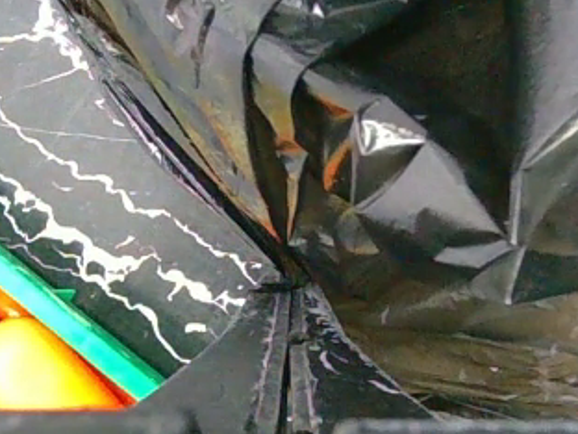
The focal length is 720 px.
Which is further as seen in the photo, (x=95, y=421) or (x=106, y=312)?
(x=106, y=312)

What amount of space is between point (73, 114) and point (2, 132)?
0.154 feet

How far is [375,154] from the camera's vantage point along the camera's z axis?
9.0cm

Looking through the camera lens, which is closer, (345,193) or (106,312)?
(345,193)

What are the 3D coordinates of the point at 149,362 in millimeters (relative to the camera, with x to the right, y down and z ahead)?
(-77, 80, 399)

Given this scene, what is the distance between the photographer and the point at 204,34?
95 mm

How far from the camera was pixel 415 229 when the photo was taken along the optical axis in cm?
9.2

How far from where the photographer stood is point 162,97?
110mm

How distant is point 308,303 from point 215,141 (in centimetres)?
3.1

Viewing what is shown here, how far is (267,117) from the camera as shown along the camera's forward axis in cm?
9.6

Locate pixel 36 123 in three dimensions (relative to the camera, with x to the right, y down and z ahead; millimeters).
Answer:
(-151, -56, 432)

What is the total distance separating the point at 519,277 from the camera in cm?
8.8

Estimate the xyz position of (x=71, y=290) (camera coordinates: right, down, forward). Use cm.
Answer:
(-12.2, 4.1, 40.6)

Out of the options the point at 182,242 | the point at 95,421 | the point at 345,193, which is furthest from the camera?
the point at 182,242

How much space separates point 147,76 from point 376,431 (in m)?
0.09

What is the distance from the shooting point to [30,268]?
1.382 feet

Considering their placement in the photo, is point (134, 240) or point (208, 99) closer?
point (208, 99)

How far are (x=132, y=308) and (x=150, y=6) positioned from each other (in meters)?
0.32

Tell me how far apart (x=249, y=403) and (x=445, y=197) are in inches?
1.32

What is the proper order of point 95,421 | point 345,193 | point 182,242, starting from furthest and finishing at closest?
point 182,242
point 345,193
point 95,421

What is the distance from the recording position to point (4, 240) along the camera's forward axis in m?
0.43

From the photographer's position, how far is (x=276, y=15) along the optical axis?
0.09m

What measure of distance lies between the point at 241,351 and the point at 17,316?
0.968 ft
